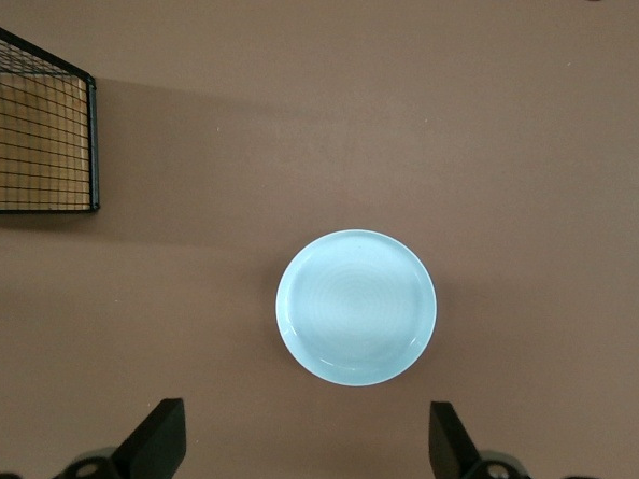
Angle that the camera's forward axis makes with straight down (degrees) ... 7
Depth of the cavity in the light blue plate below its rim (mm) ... 18
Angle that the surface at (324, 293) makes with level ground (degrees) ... 2
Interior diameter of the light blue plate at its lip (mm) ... 170
